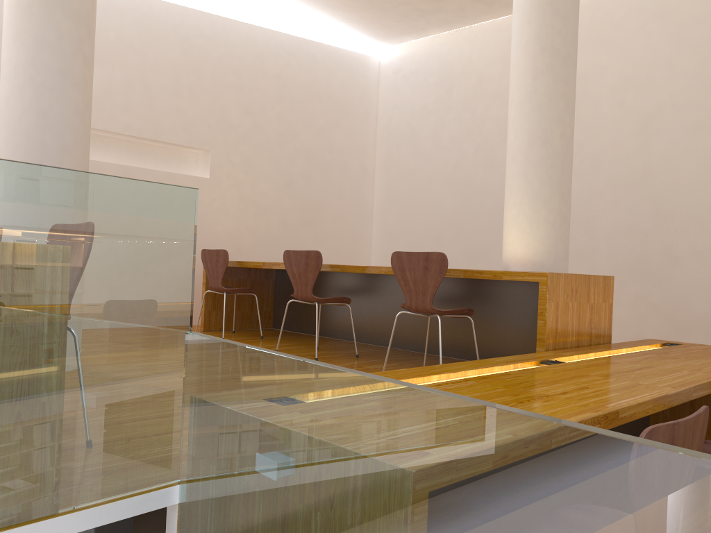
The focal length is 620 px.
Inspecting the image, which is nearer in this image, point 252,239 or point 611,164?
point 611,164

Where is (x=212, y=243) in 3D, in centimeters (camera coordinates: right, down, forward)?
(-135, -21, 584)

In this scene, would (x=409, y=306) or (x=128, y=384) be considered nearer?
(x=128, y=384)

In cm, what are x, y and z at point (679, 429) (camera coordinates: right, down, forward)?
(61, 31, 116)

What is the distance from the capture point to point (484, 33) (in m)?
6.31

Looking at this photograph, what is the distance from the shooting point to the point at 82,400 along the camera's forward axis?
1404 millimetres

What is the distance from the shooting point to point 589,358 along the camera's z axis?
292 cm

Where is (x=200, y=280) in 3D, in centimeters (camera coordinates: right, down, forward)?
(-145, 13, 576)

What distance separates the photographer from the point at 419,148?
689cm

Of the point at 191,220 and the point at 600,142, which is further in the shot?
the point at 600,142

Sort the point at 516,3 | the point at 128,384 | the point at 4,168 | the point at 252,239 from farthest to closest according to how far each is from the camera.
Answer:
the point at 252,239, the point at 516,3, the point at 128,384, the point at 4,168

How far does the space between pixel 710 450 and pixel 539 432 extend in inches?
68.2

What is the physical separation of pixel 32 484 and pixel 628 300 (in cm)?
489

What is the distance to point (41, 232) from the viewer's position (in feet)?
4.35

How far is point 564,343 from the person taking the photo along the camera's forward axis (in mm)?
3109

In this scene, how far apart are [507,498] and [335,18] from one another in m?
6.40

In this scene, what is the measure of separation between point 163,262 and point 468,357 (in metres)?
2.96

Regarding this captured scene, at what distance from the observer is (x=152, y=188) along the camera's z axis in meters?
1.52

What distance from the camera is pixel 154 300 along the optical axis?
1.53 meters

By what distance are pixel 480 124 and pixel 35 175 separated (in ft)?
18.1

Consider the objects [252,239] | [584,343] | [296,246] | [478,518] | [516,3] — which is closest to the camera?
[478,518]

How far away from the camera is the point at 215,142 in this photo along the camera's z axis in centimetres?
583

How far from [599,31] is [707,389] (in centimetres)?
418
